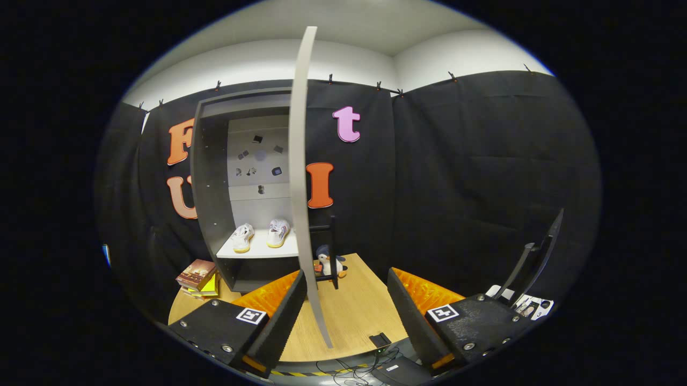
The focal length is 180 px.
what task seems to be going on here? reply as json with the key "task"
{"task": "opening or closing the cabinet door"}
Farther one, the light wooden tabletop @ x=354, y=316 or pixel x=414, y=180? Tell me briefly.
Pixel x=414, y=180.
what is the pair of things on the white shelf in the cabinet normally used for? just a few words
wearing on your feet
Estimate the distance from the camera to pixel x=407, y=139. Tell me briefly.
Depth: 1090 millimeters.
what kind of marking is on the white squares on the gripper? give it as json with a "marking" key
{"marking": "black and white square fiducial tag pattern"}
